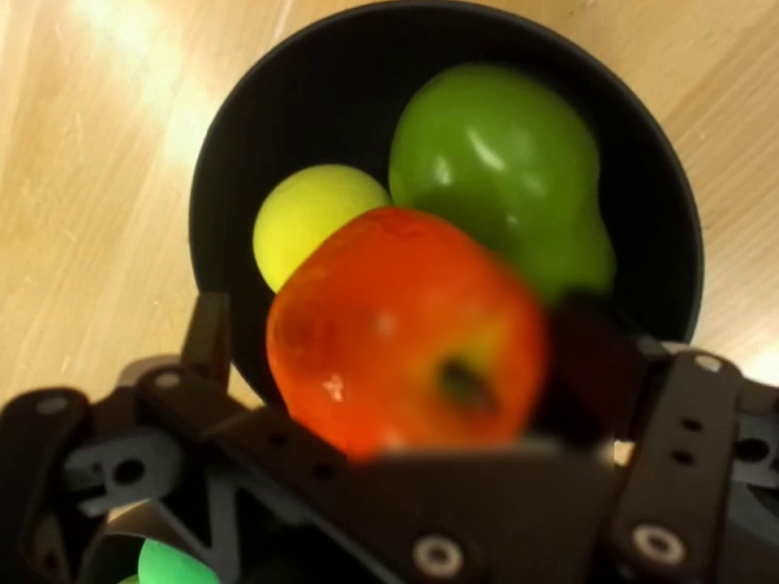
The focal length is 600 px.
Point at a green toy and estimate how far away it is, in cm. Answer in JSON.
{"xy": [492, 151], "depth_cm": 18.4}
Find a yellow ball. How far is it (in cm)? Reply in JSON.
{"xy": [330, 191], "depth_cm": 23.0}
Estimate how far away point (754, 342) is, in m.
0.219
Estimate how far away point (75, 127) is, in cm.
32.5
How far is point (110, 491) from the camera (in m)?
0.111
